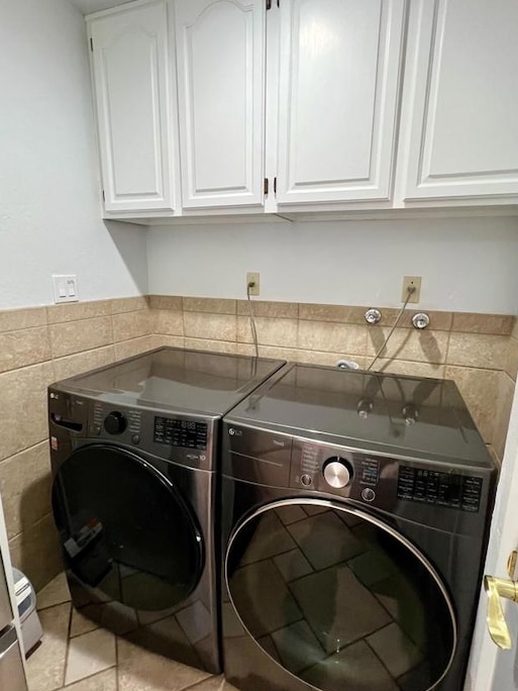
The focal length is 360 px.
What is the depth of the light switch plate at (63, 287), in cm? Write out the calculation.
Opposite edges: (65, 274), (65, 303)
True span ≈ 12.2 cm
Span in pixels = 303 − 274 = 29 px
Depth = focal length × true span ÷ span in pixels = 360 × 12.2 ÷ 29 = 151.4 cm
